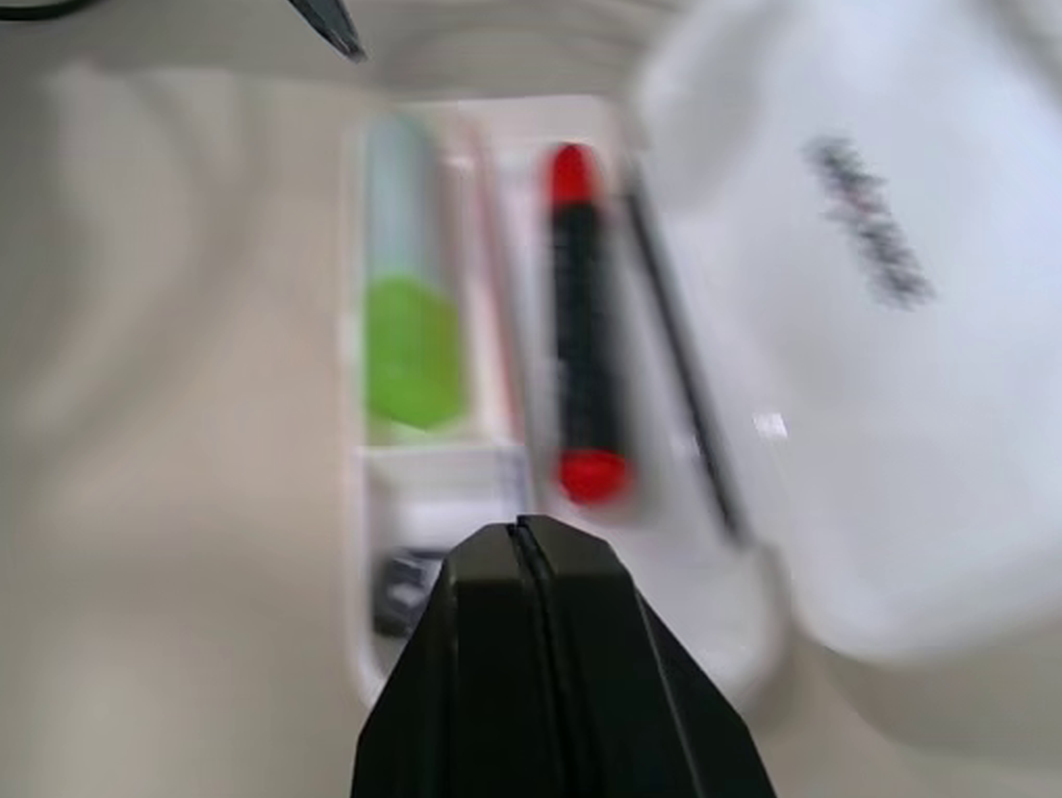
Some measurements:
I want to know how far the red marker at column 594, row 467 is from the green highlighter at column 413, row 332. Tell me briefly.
Roughly 5.4 centimetres.
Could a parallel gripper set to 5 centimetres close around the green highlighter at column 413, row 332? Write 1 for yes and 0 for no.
1
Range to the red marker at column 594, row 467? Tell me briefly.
Around 17.9 centimetres.
